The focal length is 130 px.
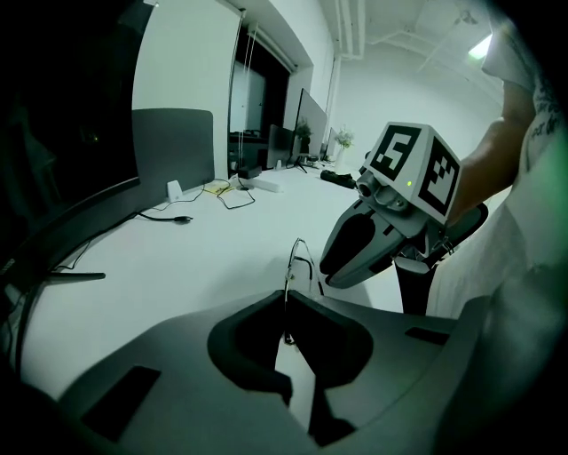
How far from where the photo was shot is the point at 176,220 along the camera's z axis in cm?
25.2

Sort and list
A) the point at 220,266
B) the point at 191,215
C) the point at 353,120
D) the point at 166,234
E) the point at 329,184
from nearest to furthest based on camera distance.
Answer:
the point at 220,266
the point at 166,234
the point at 191,215
the point at 329,184
the point at 353,120

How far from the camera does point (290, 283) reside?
0.19 meters

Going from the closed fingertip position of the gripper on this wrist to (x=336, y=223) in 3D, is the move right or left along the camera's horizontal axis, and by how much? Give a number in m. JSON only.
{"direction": "right", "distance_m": 0.073}

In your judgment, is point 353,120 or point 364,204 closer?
point 364,204

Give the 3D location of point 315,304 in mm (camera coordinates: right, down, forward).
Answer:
(22, 54, 83)

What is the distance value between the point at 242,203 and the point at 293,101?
4.708ft

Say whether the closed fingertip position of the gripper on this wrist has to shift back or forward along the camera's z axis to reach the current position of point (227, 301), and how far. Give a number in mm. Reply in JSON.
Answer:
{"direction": "forward", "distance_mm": 41}

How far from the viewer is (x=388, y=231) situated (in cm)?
11.6

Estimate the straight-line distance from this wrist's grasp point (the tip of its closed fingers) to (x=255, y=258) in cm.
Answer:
12.2

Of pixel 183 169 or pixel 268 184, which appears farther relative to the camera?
pixel 268 184

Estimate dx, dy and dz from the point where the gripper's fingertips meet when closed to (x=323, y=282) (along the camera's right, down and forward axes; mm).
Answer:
(54, 34, 86)

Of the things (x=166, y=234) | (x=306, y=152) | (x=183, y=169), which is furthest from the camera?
(x=306, y=152)

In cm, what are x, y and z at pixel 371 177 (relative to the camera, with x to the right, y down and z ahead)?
(9.8, -5.4, 12.9)

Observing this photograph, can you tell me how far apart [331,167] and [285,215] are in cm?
121.4

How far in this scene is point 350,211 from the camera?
0.18m

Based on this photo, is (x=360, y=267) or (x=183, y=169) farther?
(x=183, y=169)

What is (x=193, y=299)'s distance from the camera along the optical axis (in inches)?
5.67

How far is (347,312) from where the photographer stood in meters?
0.07

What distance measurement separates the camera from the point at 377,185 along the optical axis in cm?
12.8

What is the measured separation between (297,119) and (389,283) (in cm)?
79.1

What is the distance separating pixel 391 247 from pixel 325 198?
40.7 centimetres

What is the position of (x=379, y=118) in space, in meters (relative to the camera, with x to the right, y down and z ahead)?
(1.623, -1.826, 1.613)

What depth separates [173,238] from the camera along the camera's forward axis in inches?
8.64

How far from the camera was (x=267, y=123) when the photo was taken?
1.15 metres

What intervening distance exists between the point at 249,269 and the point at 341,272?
0.13 meters

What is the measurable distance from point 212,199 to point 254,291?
0.31 meters
